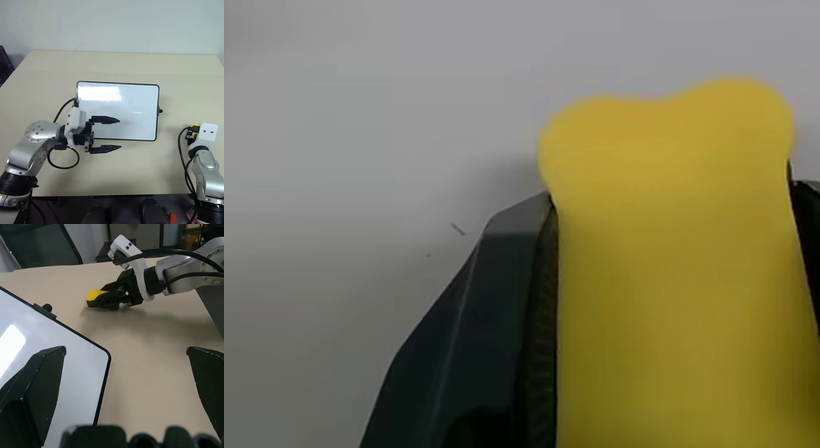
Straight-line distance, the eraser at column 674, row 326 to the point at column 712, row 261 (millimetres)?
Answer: Just about 10mm.
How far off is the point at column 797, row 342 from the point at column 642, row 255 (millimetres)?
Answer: Around 21mm, point to point.
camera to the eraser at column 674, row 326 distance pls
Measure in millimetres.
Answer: Somewhere near 82mm.
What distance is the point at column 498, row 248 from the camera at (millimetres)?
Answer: That's 78mm.
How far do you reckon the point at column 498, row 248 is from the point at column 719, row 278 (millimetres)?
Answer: 27mm
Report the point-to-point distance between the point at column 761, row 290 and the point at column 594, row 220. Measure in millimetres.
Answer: approx 23mm
